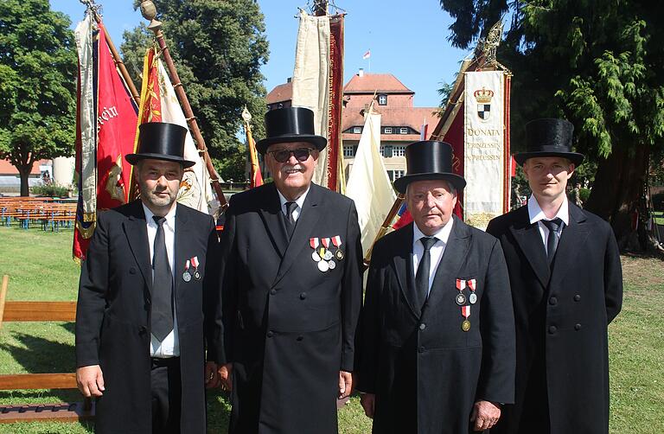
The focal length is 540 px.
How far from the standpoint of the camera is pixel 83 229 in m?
5.11

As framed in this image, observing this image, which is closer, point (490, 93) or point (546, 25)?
point (490, 93)

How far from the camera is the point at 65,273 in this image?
40.9 feet

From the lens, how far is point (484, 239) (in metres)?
3.03

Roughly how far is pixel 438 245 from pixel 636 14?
14.1 metres

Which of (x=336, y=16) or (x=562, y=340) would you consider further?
(x=336, y=16)

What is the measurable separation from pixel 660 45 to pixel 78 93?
14.1 m

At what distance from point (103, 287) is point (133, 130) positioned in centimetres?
270

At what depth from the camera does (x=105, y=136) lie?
5.09 metres

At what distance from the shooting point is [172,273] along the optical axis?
3.18 m

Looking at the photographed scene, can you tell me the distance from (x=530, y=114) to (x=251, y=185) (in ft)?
31.6

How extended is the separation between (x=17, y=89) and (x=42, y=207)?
12.3 metres

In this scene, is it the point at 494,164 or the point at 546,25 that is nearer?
the point at 494,164

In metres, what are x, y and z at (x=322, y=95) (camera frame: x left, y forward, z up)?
(0.09, 5.10, 1.15)

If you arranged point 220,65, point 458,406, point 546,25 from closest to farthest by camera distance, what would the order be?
point 458,406, point 546,25, point 220,65

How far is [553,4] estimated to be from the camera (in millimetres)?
13711

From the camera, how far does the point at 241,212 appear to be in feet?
10.4

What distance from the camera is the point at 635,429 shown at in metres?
4.96

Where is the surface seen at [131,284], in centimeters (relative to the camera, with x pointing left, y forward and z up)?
(115, 309, -39)

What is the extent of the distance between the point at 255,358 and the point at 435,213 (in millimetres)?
1294

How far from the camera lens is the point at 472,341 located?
2.91 metres

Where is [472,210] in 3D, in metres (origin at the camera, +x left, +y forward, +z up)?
(-1.28, 4.88, 0.06)

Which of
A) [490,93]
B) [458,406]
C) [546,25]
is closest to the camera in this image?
[458,406]
